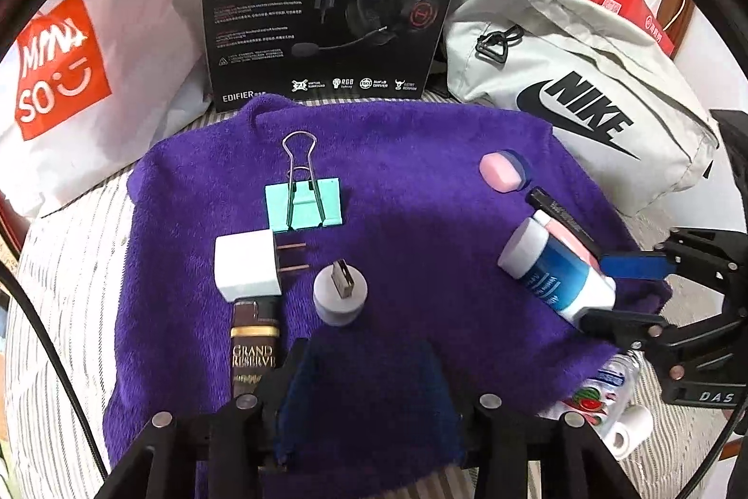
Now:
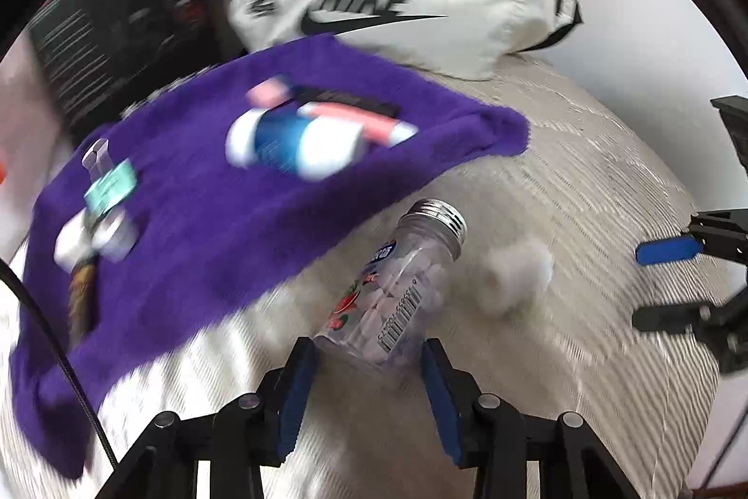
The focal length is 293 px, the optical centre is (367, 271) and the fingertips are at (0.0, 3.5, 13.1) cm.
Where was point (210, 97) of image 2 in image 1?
[429, 133]
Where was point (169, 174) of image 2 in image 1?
[389, 222]
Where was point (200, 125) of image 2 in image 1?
[421, 167]
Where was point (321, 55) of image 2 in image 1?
[547, 150]
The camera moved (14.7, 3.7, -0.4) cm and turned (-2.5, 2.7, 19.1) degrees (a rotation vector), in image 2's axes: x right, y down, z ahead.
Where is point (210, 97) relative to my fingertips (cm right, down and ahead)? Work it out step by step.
In image 1: (429, 133)
Lens distortion: too large to triangulate
Estimated depth ~ 20.7 cm
Right of the camera ~ -14.6 cm
Down from the camera ~ -16.0 cm
From the fingertips = (right, down, depth) - fingertips = (-14.6, -16.0, 20.7) - (0.0, 3.5, 13.1) = (-14.6, -19.5, 7.6) cm
Between the fingers? no
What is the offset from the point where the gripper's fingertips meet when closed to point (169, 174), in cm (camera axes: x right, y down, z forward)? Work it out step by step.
In image 1: (389, 222)
Lens distortion: too large to triangulate
Estimated depth ~ 17.4 cm
Right of the camera ~ -14.9 cm
Down from the camera ~ -7.2 cm
From the fingertips = (right, down, depth) - fingertips = (-14.9, -7.2, 17.4) - (0.0, 3.5, 13.1) = (-14.9, -10.7, 4.3) cm
Between the fingers? no
